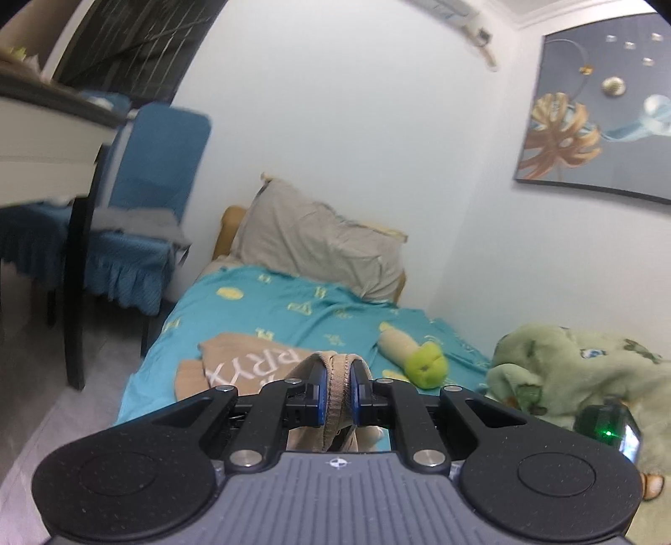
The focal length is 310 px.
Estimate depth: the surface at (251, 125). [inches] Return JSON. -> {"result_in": 47.1}
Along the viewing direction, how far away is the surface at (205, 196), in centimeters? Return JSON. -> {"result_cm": 124.4}
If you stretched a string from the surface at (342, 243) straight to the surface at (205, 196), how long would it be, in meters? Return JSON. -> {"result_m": 0.640}
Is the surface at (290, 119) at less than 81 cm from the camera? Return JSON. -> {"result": false}
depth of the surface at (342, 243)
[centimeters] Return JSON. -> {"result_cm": 123.7}
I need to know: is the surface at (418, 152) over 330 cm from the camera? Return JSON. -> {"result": false}
